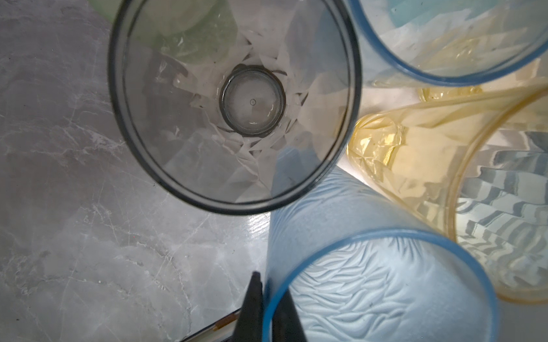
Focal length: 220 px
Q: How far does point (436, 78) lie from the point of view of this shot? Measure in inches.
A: 2.9 in
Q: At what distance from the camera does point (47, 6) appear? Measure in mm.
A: 181 mm
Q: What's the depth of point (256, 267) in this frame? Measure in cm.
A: 25.3 cm
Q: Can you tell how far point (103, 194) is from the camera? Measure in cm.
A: 22.5 cm
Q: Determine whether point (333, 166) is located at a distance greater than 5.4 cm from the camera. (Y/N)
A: Y
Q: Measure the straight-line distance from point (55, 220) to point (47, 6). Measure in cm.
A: 19.6 cm
